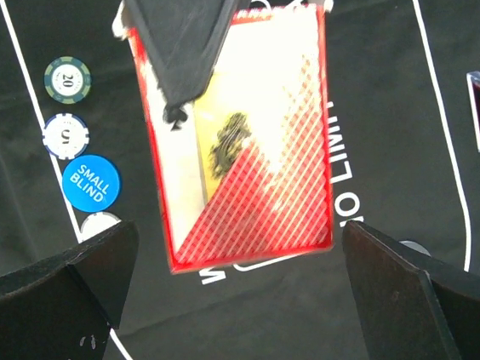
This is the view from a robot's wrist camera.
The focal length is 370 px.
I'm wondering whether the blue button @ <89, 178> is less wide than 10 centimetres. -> yes
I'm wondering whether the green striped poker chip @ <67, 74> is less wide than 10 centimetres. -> yes
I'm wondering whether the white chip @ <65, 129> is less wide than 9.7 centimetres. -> yes
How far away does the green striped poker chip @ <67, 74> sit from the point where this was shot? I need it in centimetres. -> approx. 31.5 centimetres
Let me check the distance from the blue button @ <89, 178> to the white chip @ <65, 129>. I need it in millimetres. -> approx. 47 millimetres
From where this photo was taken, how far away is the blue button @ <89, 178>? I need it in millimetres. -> approx. 320 millimetres
